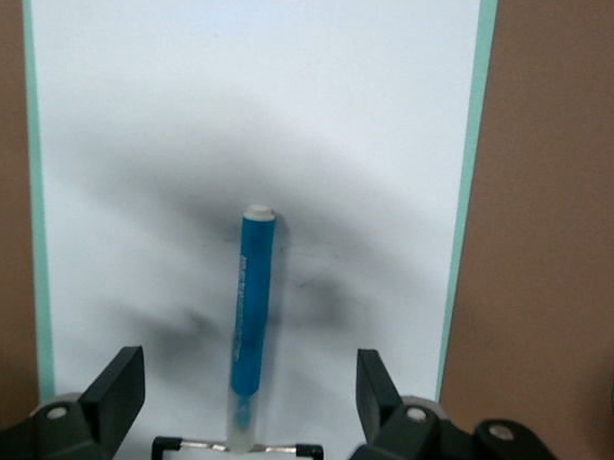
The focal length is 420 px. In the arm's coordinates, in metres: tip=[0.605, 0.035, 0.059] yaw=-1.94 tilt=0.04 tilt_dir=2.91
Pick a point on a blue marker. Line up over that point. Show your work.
Blue marker: pixel (254, 307)
Going straight down, the gripper lands at: (258, 316)
Offset right in the picture ≈ -0.002 m
Offset up in the picture ≈ 0.005 m
Picture right, in the arm's axes = (cos(yaw), sin(yaw)) = (cos(-1.94), sin(-1.94)) = (-0.361, -0.933)
Picture up, in the arm's axes = (-sin(yaw), cos(yaw)) = (0.933, -0.361)
Move = offset right × picture right + offset up × picture up = -0.002 × (-0.361, -0.933) + 0.005 × (0.933, -0.361) = (0.005, 0.000) m
Goal = tip + move = (0.605, 0.035) + (0.005, 0.000) = (0.610, 0.035) m
Distance to move = √(0.005² + 0.000²) = 0.005 m
Lined up already (within 0.02 m)? 0.005 < 0.02, so yes
